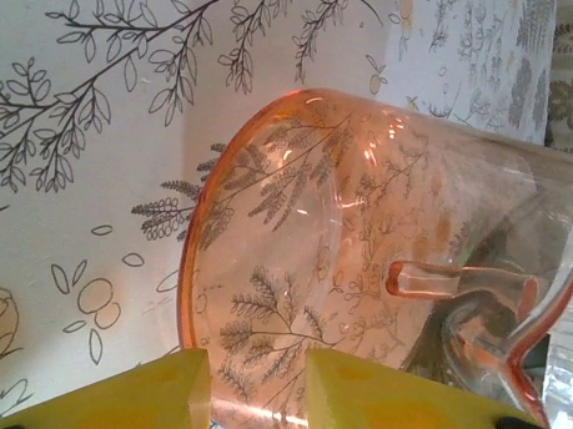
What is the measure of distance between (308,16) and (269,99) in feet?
0.11

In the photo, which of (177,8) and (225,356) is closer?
(177,8)

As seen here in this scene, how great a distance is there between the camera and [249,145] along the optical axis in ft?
0.46

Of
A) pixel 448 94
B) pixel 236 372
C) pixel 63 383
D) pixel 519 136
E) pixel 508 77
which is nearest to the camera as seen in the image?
pixel 63 383

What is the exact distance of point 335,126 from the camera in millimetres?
172

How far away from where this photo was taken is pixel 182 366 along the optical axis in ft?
0.27

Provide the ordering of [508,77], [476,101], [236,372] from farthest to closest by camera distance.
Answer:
[508,77], [476,101], [236,372]

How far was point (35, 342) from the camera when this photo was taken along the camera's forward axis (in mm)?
96

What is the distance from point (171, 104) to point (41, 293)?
0.170ft

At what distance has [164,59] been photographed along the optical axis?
0.362 ft

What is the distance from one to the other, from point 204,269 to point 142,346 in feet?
0.08

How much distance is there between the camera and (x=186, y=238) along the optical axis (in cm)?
12.7

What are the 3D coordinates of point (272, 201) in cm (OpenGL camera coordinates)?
(-0.4, 0.4, -15.3)

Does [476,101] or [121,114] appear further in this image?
[476,101]

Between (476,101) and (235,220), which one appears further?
(476,101)

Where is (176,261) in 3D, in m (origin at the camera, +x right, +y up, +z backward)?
(-0.029, -0.012, -0.125)

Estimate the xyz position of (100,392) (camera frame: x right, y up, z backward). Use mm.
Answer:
(-28, -27, -73)

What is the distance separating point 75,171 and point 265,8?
0.07 meters

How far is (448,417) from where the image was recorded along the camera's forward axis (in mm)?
68

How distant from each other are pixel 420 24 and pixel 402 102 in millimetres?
39

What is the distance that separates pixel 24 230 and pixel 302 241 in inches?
3.74

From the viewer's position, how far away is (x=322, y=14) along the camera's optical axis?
16.1 cm

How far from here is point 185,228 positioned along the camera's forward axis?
0.13m
